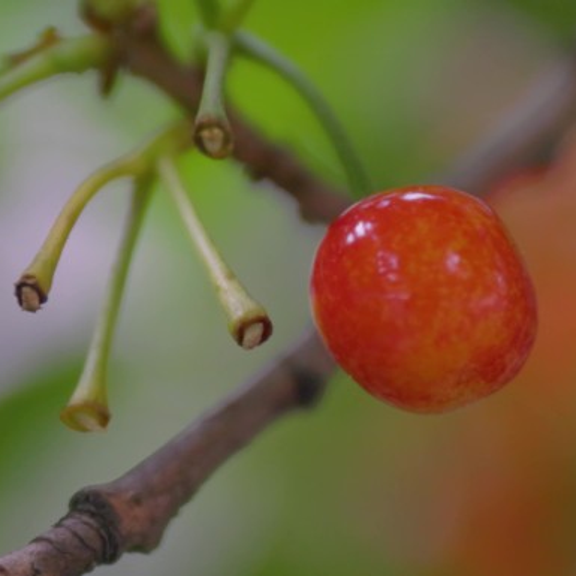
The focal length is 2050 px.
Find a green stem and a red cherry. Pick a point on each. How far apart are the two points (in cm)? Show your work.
Green stem: pixel (99, 350), depth ≈ 16.6 cm
Red cherry: pixel (422, 296), depth ≈ 16.6 cm
Gap in the image plane ≈ 2.7 cm
Depth gap = 16.6 - 16.6 = 0.0 cm
Distance = √(gap in the image plane² + depth gap²) = √(2.7² + 0.0²) = 2.7 cm
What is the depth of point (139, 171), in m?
0.18
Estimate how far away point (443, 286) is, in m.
0.17
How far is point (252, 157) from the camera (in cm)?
19.1
